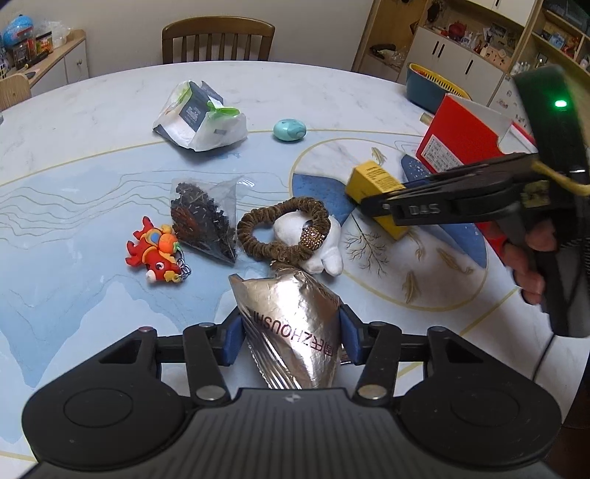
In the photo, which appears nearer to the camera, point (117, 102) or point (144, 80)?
point (117, 102)

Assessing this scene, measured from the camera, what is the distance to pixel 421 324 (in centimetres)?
19.8

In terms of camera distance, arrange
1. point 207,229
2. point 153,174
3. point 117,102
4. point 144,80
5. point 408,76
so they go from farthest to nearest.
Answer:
point 408,76
point 144,80
point 117,102
point 153,174
point 207,229

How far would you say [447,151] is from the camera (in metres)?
0.310

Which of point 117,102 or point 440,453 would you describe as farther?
point 117,102

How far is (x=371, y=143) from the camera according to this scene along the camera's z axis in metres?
0.353

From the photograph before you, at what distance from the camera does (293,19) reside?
92.1 centimetres

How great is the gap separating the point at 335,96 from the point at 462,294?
387 mm

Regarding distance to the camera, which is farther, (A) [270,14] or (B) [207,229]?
(A) [270,14]

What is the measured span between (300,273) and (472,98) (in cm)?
236.6

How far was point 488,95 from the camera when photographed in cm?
147.8

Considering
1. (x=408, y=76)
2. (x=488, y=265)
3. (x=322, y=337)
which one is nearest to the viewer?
(x=322, y=337)

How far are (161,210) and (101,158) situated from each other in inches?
4.74

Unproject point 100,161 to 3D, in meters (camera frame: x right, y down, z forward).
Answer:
(-0.206, -0.090, 0.234)

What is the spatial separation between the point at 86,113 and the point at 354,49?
4.433 ft

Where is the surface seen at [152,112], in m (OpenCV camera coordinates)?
(-0.186, -0.177, 0.304)

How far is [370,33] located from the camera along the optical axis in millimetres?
2327

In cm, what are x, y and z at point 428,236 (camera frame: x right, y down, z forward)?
(14.0, -0.9, 26.1)

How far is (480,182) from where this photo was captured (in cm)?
12.5

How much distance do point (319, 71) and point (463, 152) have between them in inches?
15.04

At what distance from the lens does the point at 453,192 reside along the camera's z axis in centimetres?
13.0

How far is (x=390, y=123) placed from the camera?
0.417 m

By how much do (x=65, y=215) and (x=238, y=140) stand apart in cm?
19.2
